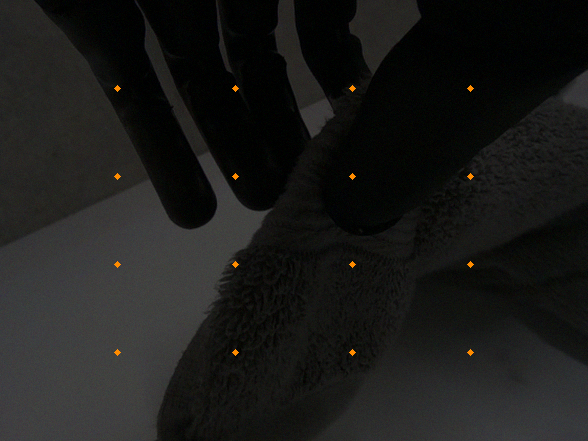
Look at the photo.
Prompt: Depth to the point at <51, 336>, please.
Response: 18.3 inches

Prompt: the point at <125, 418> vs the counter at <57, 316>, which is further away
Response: the counter at <57, 316>

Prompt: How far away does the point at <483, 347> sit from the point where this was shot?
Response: 14.4 inches

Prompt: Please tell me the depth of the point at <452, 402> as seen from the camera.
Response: 13.1 inches

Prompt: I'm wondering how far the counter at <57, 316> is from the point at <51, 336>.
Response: 1.3 inches

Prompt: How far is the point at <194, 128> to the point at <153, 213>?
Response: 8.0 inches

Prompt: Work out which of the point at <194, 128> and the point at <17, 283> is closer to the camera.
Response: the point at <17, 283>

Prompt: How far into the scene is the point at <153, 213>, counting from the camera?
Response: 25.3 inches

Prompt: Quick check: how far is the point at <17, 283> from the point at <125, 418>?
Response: 12.4 inches

